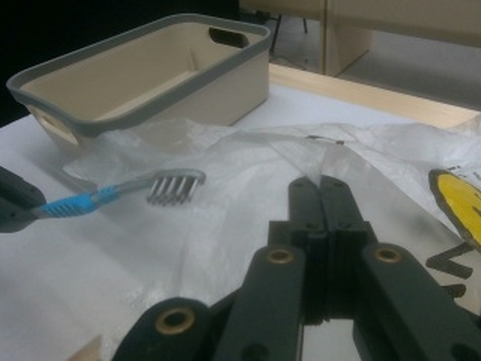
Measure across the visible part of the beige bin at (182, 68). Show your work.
Real span ~ 27.4 cm
Edges: (21, 103), (267, 57)
Span in pixels = sqrt((267 - 21)**2 + (103 - 57)**2) = 250 px
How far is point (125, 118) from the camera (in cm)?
28.8
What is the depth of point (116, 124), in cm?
28.6
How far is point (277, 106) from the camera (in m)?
0.459
